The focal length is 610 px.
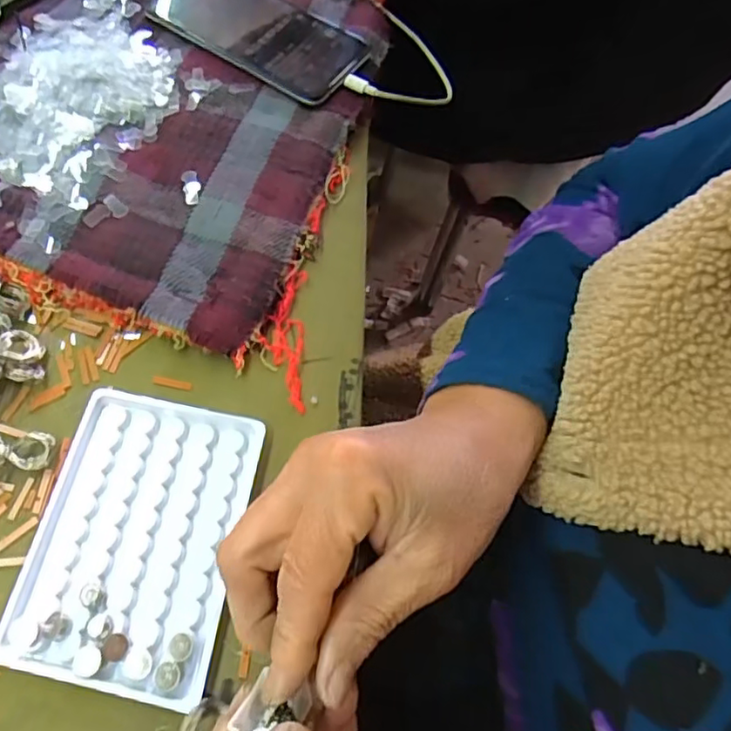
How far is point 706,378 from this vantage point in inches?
8.90

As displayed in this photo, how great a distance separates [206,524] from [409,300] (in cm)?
100.0

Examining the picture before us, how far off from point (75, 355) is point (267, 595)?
0.611 feet

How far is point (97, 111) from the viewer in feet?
1.232

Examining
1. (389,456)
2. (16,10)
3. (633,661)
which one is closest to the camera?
(389,456)

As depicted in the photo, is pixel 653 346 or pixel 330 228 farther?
pixel 330 228

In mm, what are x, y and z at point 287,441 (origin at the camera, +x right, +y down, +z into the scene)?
(-43, 39, 321)

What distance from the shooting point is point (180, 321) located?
326mm

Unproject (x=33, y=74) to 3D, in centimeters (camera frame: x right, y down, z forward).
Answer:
(-22.5, -19.7, 37.4)

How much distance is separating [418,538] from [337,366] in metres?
0.142

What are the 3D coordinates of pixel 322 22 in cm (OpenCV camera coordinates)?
(-3.3, -25.6, 43.4)

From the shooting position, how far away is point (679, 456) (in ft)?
0.759

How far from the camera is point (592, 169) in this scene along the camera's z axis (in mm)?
380

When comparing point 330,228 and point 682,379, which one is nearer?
point 682,379

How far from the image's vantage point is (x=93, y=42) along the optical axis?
1.314ft

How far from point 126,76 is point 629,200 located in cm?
32.6

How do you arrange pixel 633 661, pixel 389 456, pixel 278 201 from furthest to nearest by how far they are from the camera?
pixel 278 201
pixel 633 661
pixel 389 456

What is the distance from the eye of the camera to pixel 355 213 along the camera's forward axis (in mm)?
393

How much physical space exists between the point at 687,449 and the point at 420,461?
0.092 meters

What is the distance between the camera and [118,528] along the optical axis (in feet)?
0.948

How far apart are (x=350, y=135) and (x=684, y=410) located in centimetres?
28.4

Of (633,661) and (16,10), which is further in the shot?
(16,10)

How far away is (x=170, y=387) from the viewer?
0.326 metres
